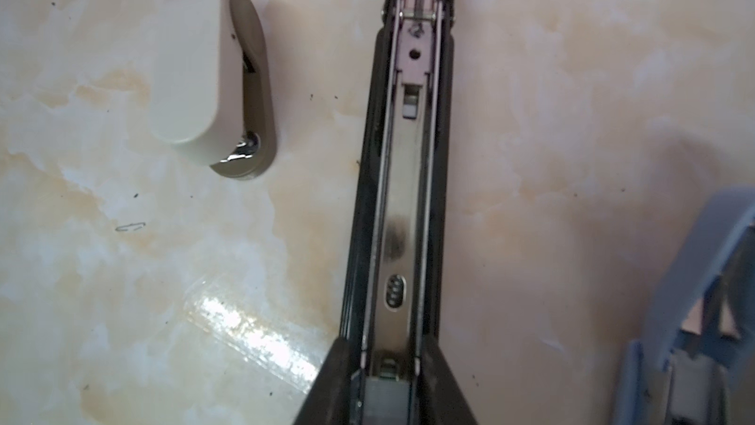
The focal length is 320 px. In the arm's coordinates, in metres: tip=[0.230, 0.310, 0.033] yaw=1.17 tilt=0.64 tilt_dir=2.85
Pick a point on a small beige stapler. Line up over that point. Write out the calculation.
Small beige stapler: pixel (206, 85)
Where the gripper would land: (378, 354)
Error right in the image ~ -0.051 m
Error up in the image ~ 0.074 m
Image right, in the arm's axes = (cos(yaw), sin(yaw)) = (cos(1.17), sin(1.17)) = (0.390, 0.921)
Image up, in the arm's axes = (-sin(yaw), cos(yaw)) = (-0.921, 0.390)
Move = error right * image right + error up * image up = -0.051 * (0.390, 0.921) + 0.074 * (-0.921, 0.390) = (-0.088, -0.018) m
Goal = tip + move = (0.230, 0.310) + (-0.088, -0.018) = (0.142, 0.292) m
Length of the move = sqrt((-0.088)**2 + (-0.018)**2) = 0.090 m
Lined up to begin with (within 0.02 m)? 0.090 >= 0.02, so no
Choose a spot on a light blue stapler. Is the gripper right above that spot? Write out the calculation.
Light blue stapler: pixel (715, 306)
Where the gripper would land: (378, 354)
Error right in the image ~ 0.102 m
Error up in the image ~ 0.013 m
Image right, in the arm's axes = (cos(yaw), sin(yaw)) = (cos(1.17), sin(1.17)) = (0.390, 0.921)
Image up, in the arm's axes = (-sin(yaw), cos(yaw)) = (-0.921, 0.390)
Move = error right * image right + error up * image up = 0.102 * (0.390, 0.921) + 0.013 * (-0.921, 0.390) = (0.028, 0.099) m
Goal = tip + move = (0.230, 0.310) + (0.028, 0.099) = (0.258, 0.409) m
Length of the move = sqrt(0.028**2 + 0.099**2) = 0.103 m
Lined up (within 0.02 m)? 0.103 >= 0.02, so no
